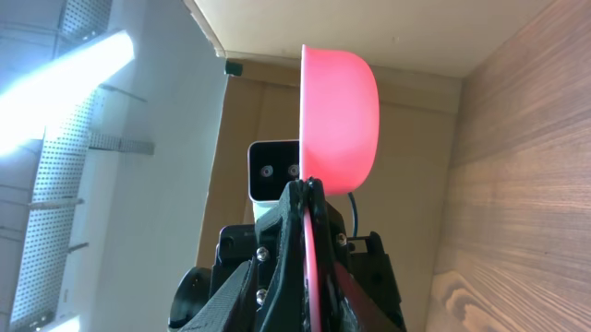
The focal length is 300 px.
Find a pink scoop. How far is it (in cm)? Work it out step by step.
Location: (339, 102)
Edges: (338, 194), (340, 51)
Apparent size = √((340 − 338)² + (194 − 51)²) = 143 px
Real size ≈ 6.5 cm
Depth = focal length × real size ÷ apparent size = 300 × 6.5 ÷ 143 = 13.6 cm
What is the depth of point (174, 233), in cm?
256.9
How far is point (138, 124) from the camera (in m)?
2.587
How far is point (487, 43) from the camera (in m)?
0.698
